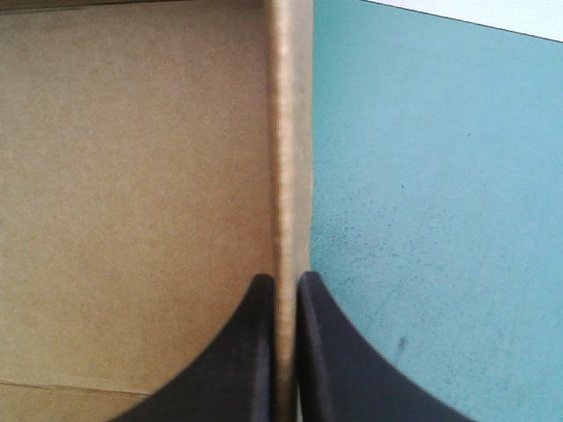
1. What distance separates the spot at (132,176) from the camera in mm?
178 mm
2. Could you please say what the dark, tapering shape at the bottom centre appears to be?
It appears to be the tip of the gripper that the camera is mounted on.
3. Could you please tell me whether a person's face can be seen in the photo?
No, none visible
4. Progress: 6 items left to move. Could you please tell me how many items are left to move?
There are 6 items left to move.
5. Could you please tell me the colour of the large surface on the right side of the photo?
The large surface on the right is teal blue.
